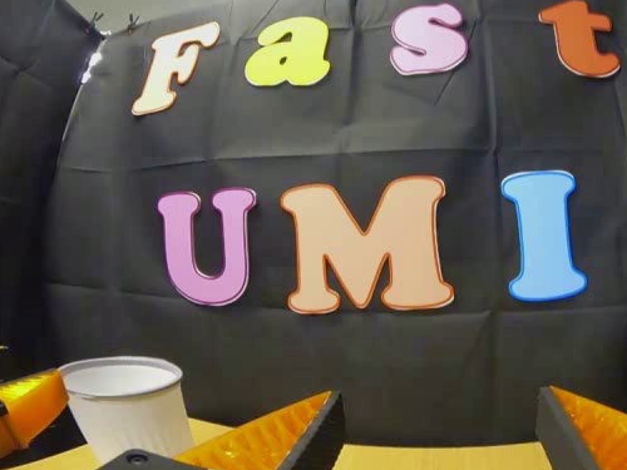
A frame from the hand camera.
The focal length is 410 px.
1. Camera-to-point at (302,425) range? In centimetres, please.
13 centimeters
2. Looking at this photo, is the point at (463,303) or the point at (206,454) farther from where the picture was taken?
the point at (463,303)
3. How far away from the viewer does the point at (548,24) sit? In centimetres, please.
81 centimeters
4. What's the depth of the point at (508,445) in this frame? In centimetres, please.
67 centimeters
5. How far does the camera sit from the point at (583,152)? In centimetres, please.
72 centimeters
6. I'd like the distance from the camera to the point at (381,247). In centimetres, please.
81 centimeters
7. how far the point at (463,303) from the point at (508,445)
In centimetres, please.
38 centimeters
